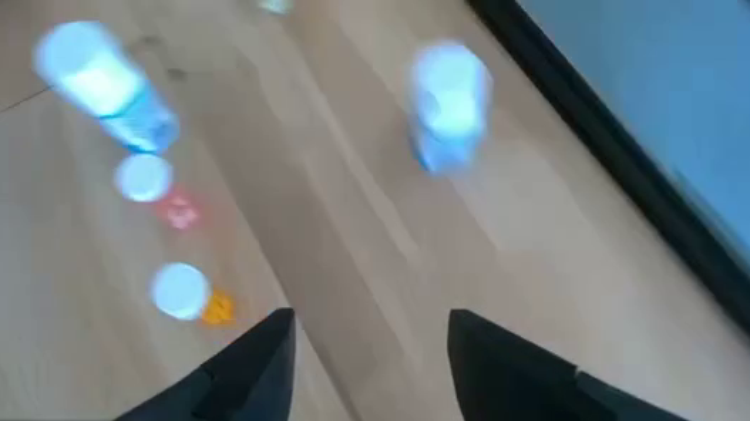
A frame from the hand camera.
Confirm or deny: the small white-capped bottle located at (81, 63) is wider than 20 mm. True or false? true
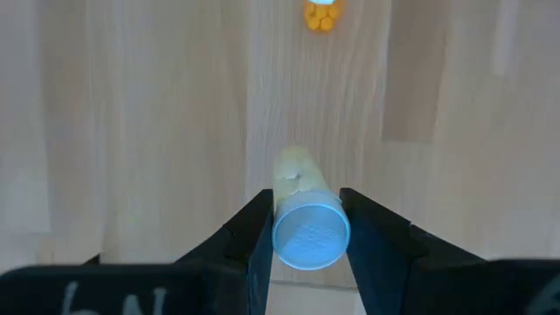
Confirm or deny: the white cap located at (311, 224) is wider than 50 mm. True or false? false
